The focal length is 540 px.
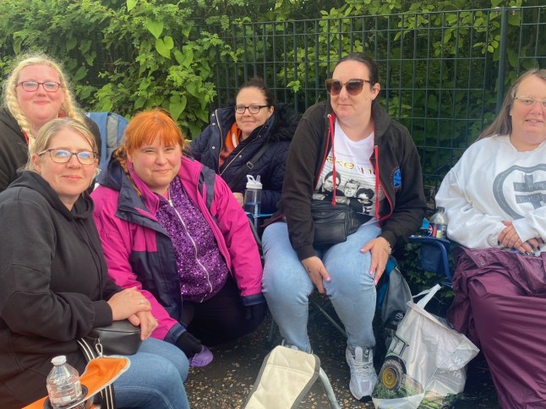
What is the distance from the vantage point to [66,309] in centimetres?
208

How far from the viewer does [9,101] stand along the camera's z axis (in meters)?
3.12

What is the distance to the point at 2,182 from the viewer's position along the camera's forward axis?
9.78 ft

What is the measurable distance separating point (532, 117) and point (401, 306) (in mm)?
1322

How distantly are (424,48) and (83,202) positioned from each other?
3125 millimetres

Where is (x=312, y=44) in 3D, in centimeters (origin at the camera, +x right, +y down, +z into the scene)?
(33, -136, 457)

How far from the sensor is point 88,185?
232 cm

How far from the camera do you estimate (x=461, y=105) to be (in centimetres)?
428

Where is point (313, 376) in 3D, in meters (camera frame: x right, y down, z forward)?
(0.14, 0.60, 1.88)

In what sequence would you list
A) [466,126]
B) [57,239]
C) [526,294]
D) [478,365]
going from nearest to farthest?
[57,239]
[526,294]
[478,365]
[466,126]

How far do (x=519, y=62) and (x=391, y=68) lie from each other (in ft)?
3.21

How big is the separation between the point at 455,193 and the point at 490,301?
857 millimetres

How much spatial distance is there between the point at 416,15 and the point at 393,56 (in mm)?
489

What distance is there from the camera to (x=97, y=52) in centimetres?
512

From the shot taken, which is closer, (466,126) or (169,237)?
(169,237)

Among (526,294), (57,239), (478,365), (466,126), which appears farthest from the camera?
(466,126)

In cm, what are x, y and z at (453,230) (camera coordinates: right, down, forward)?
(106, 15, 315)

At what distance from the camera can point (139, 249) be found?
284cm

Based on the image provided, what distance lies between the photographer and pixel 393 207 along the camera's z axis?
3277 millimetres

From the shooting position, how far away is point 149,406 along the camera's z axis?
2289 mm

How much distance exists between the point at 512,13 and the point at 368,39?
1066 mm

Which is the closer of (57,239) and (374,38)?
(57,239)

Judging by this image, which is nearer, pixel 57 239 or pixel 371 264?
pixel 57 239
